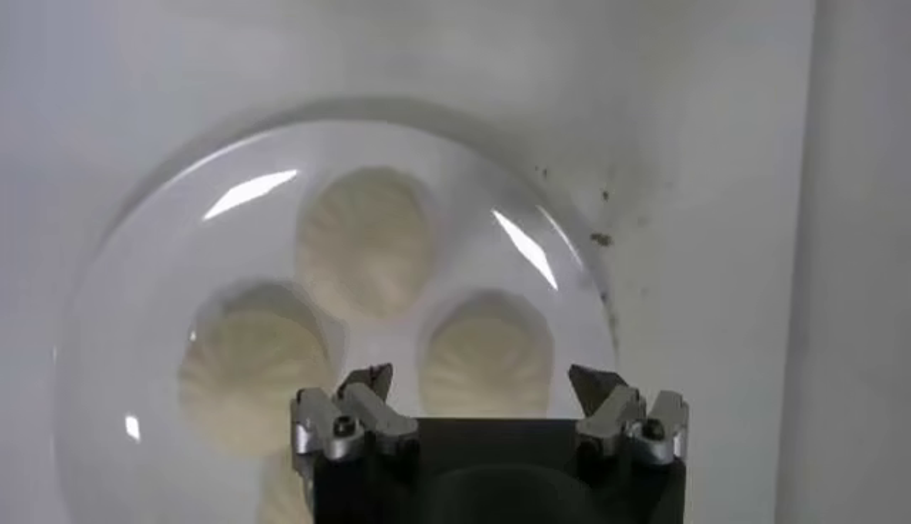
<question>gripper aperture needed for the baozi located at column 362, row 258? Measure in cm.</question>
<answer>8.1 cm</answer>
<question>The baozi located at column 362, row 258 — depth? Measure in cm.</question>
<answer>27.9 cm</answer>
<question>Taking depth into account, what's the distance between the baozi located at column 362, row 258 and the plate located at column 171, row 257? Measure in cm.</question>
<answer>10.5 cm</answer>
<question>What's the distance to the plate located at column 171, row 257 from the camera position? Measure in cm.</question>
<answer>25.8 cm</answer>
